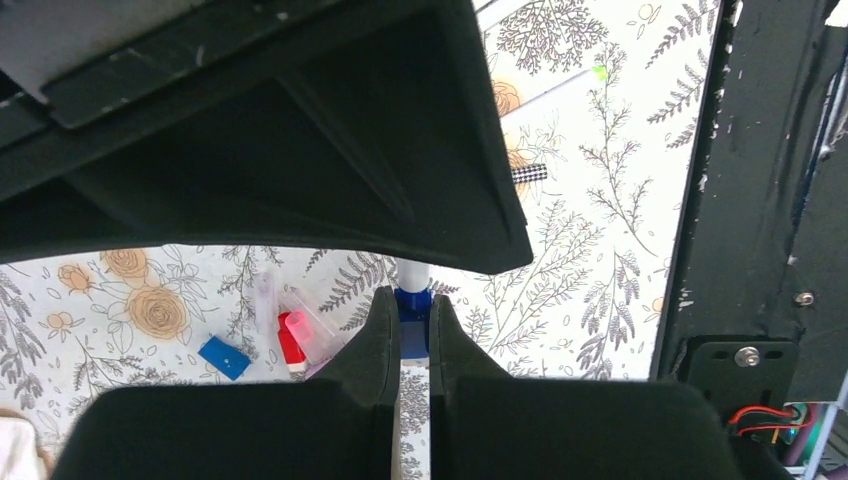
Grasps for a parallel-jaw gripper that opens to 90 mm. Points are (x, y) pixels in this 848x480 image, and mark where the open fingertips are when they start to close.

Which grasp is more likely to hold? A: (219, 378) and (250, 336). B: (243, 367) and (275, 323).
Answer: A

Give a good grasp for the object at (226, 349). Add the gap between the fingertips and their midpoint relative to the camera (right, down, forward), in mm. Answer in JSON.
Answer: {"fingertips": [[219, 378], [240, 325]], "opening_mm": 47, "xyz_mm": [-133, 74, 290]}

